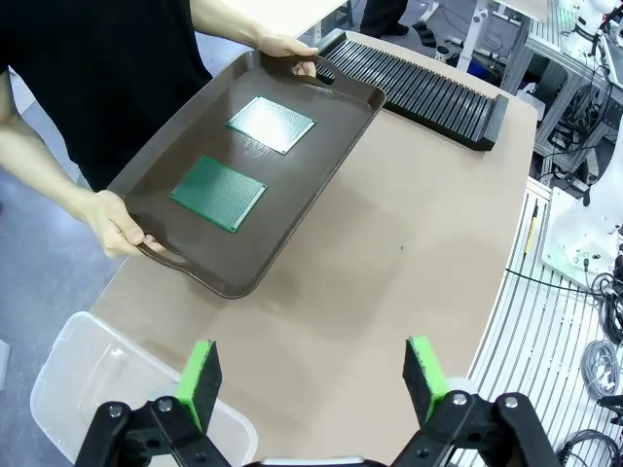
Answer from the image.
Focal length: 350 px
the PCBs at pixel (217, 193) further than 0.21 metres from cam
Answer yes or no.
Yes.
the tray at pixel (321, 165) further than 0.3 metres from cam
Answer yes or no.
Yes.
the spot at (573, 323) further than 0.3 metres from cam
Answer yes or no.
Yes.
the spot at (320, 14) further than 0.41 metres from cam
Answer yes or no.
Yes.
